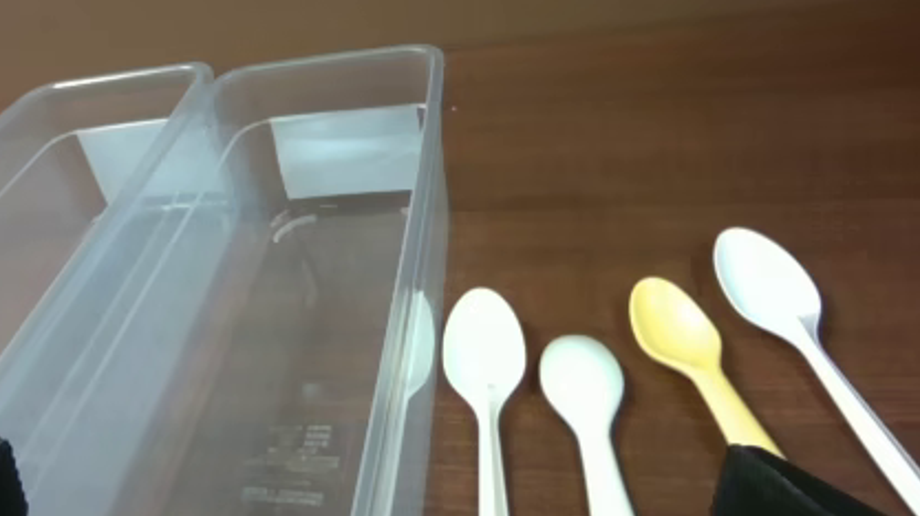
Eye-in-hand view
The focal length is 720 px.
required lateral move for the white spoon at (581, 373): right
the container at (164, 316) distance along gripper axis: 0.243 meters
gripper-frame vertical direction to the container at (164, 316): down
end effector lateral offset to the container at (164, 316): 0.107 meters left
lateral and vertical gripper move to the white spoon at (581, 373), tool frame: 0.092 meters right; 0.122 meters down
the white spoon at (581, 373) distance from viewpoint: 0.311 meters
